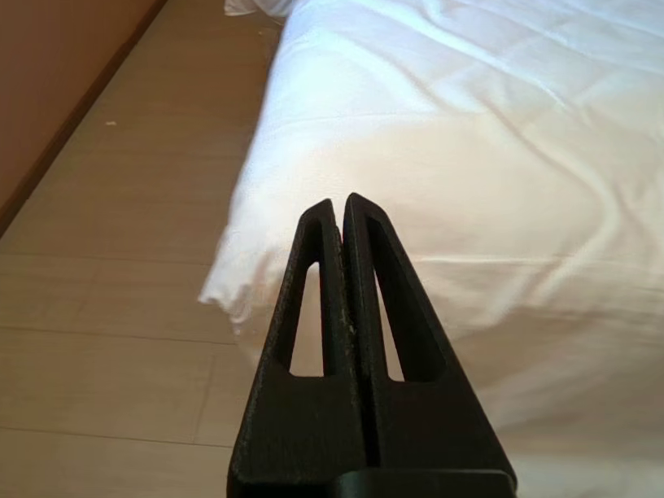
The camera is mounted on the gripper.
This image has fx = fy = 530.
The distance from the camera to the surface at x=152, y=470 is 82.6 cm.
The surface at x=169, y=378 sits 94.7 cm from the camera.
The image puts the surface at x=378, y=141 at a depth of 46.7 cm.
